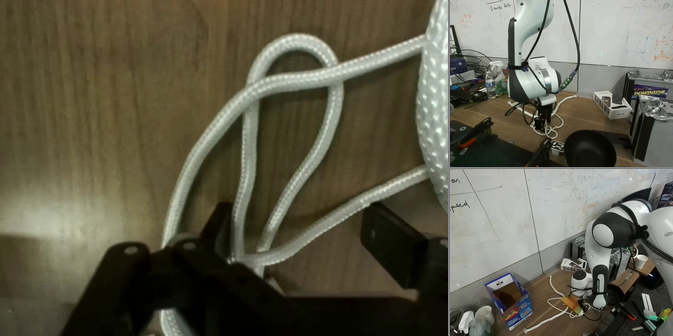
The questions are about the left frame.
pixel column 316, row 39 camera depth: 0.132 metres
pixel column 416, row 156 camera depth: 0.153 metres
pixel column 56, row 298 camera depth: 0.178 metres
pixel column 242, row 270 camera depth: 0.097 metres
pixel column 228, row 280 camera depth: 0.094 metres
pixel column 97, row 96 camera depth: 0.141 metres
